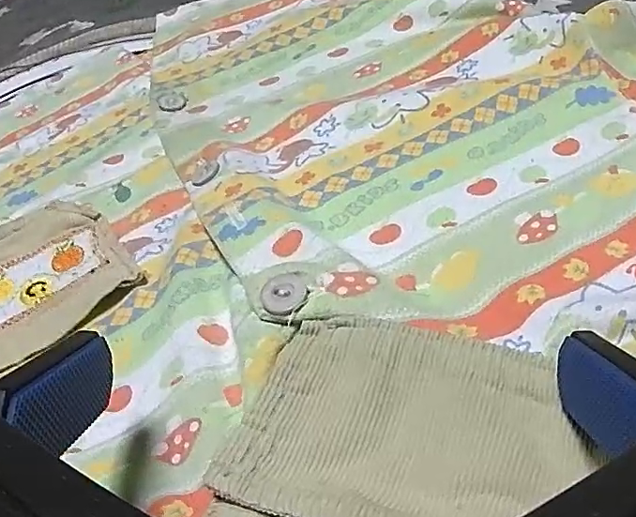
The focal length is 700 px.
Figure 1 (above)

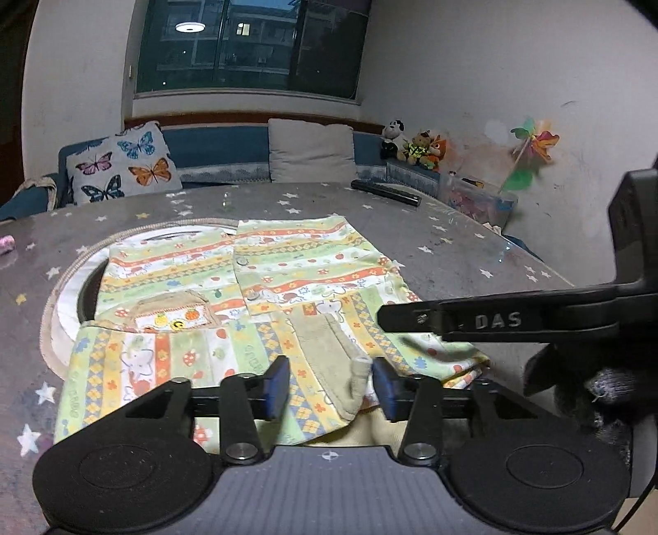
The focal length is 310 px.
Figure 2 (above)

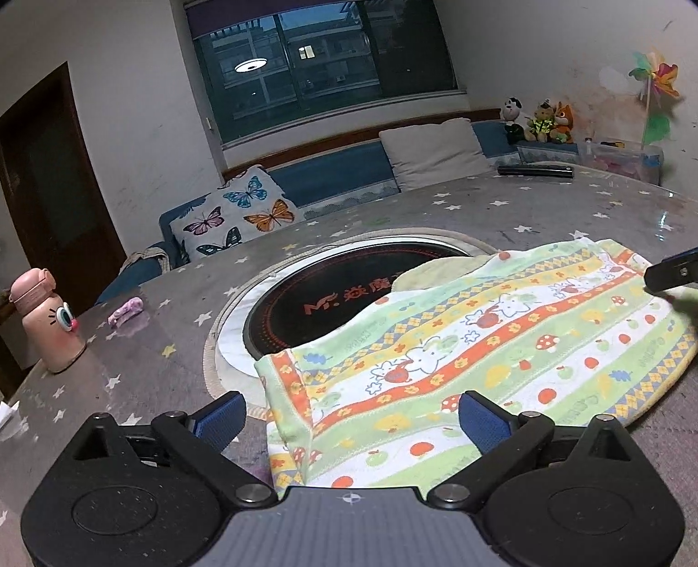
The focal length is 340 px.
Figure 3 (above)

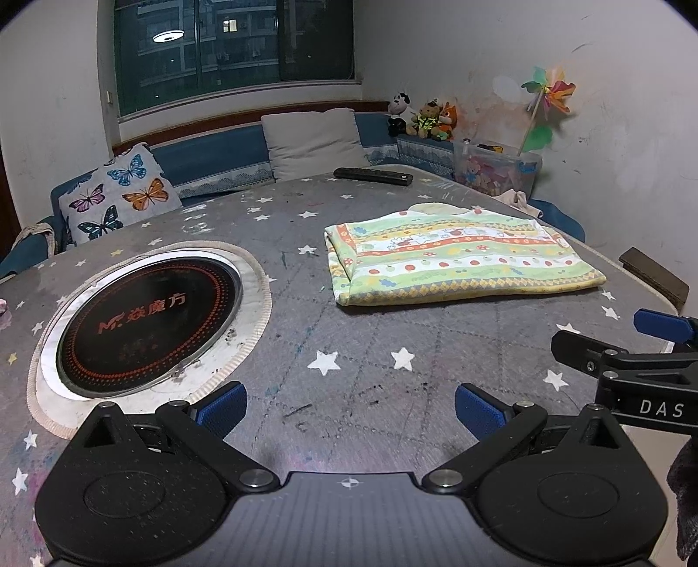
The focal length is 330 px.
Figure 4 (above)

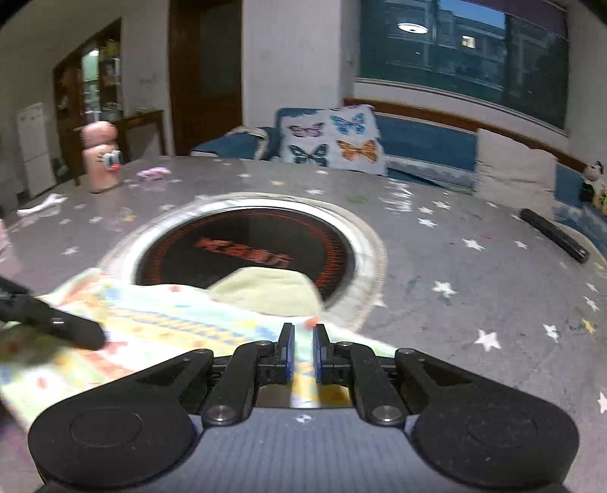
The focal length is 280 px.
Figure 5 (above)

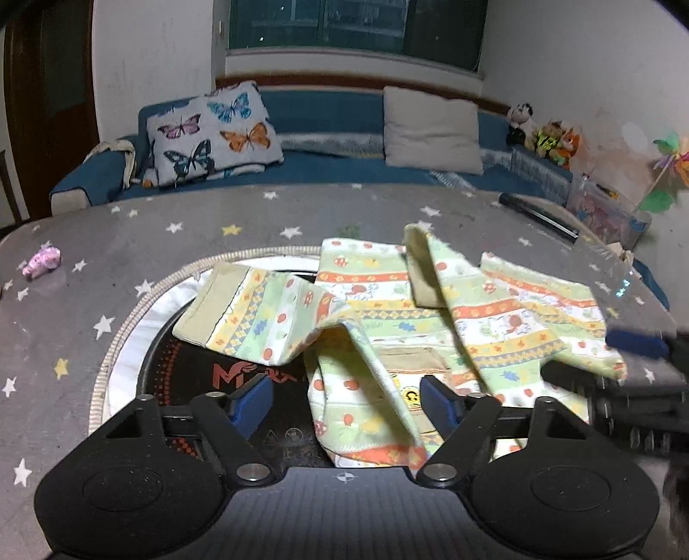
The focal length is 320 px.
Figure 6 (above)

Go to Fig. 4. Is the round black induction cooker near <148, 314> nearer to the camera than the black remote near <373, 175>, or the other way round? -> round black induction cooker
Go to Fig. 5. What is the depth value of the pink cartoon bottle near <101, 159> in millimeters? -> 436
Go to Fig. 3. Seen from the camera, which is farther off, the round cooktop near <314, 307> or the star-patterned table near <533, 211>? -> star-patterned table
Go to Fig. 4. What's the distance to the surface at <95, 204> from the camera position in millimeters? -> 1156
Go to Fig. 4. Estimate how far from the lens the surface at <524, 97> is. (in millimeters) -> 1248
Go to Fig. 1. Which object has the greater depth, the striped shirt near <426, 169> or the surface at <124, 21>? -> surface at <124, 21>
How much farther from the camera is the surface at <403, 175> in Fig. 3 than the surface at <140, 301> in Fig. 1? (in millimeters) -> 1629
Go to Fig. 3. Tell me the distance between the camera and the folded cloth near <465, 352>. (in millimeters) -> 180
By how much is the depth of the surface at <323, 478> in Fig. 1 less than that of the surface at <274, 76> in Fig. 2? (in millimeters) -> 2085
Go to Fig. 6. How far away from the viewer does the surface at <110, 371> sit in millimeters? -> 196
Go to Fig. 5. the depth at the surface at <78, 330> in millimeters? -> 138
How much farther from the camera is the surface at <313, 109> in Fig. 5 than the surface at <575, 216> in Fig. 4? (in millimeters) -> 385
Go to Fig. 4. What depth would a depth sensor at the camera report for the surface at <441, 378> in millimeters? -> 222
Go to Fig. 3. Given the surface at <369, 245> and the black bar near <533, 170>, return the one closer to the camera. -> surface at <369, 245>
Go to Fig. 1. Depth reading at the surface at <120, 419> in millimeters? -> 173
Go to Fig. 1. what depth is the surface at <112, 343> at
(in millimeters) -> 198
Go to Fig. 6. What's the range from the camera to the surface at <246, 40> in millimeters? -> 1693
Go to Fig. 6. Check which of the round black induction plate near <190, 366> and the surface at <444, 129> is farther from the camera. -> surface at <444, 129>
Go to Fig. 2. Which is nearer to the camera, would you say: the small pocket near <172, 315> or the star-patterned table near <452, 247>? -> small pocket
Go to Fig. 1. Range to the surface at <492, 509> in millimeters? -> 128
